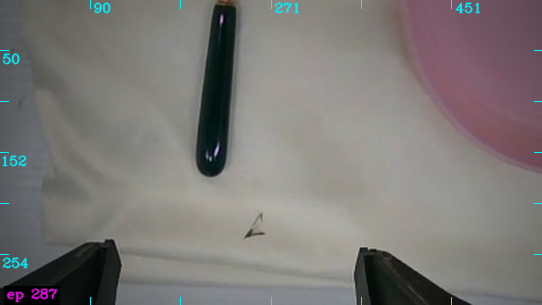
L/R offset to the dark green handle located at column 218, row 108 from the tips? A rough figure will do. left: 13 mm
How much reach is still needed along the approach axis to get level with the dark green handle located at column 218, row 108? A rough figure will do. 119 mm
